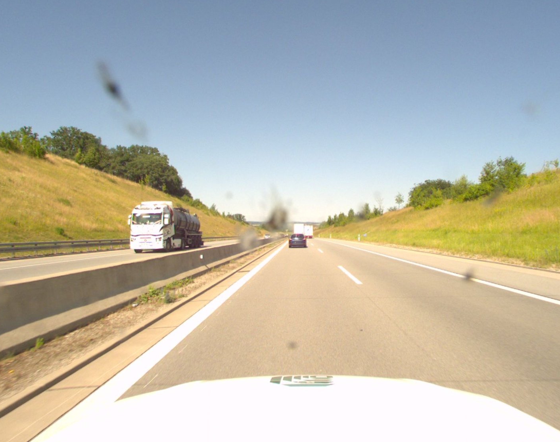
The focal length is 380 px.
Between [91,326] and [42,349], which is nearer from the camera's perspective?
[42,349]

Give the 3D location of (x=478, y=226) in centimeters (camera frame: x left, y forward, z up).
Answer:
(-1567, 2957, -46)

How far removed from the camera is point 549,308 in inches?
280

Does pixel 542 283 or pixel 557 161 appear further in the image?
pixel 557 161

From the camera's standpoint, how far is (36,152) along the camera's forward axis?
67506mm

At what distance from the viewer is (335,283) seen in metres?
11.2

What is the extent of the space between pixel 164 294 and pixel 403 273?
8.36m

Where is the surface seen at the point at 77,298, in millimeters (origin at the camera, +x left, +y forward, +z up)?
(3304, 6460, -1269)

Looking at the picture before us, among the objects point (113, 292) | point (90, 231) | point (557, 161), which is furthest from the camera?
point (90, 231)

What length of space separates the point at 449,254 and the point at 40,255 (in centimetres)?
2669

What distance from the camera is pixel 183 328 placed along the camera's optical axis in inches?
247

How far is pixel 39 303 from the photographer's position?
5523 mm

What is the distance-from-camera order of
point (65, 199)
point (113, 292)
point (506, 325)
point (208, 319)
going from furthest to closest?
point (65, 199) → point (113, 292) → point (208, 319) → point (506, 325)

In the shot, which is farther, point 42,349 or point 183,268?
point 183,268

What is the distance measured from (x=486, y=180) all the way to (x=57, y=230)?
45265 millimetres

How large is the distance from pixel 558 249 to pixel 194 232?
28.9 metres

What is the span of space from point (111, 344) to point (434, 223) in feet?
132

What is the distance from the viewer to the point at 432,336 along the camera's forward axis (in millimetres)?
5391

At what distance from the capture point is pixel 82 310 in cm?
636

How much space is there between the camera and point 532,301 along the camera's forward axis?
7795 millimetres

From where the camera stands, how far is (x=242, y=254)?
2336 cm

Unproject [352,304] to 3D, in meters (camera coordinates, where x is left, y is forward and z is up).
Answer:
(-1.51, 7.82, -1.71)

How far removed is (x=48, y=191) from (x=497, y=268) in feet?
159
